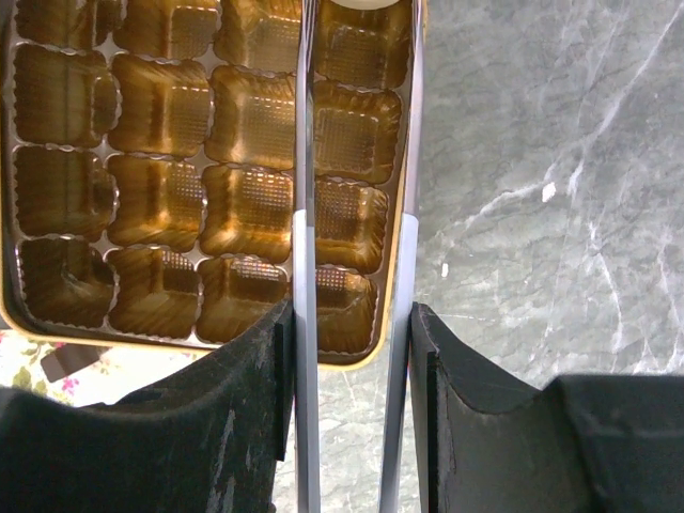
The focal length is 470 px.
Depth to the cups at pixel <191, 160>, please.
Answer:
Roughly 25 centimetres from the viewpoint.
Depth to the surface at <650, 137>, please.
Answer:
Roughly 26 centimetres from the viewpoint.
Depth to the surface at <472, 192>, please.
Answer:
Roughly 26 centimetres from the viewpoint.
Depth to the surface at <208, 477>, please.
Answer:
Roughly 7 centimetres from the viewpoint.
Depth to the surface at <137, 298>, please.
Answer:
Roughly 25 centimetres from the viewpoint.
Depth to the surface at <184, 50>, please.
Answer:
Roughly 24 centimetres from the viewpoint.
